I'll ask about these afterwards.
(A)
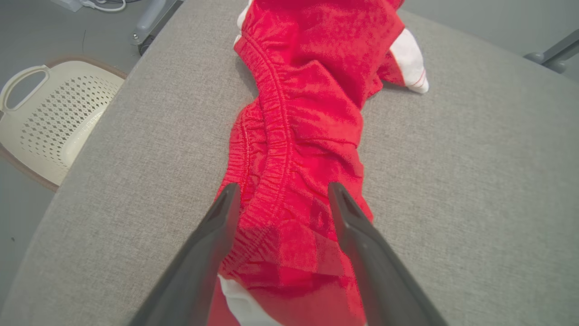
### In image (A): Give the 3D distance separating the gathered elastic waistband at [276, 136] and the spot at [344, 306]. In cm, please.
Around 10.1 centimetres.

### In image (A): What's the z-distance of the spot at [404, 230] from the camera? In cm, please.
Around 16.2 centimetres.

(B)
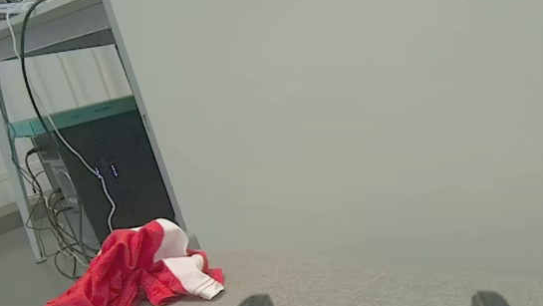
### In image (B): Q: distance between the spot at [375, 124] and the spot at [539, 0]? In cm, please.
Around 29.2 centimetres.

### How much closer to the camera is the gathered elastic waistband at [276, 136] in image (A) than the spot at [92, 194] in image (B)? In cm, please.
159.5 centimetres.

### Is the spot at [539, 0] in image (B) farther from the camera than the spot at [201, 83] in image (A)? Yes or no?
Yes.

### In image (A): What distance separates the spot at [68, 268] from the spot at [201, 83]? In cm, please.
Around 16.4 centimetres.

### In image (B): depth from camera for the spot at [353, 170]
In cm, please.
Around 83.1 centimetres.

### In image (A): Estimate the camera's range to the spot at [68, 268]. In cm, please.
Around 13.9 centimetres.

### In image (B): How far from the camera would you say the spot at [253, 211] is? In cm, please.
Around 102.6 centimetres.

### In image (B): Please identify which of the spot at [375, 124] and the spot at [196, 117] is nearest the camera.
The spot at [375, 124].

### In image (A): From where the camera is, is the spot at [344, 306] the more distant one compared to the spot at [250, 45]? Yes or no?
No.

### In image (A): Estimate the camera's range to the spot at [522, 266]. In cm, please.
Around 16.0 centimetres.

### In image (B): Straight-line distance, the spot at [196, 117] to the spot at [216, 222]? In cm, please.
Around 23.3 centimetres.

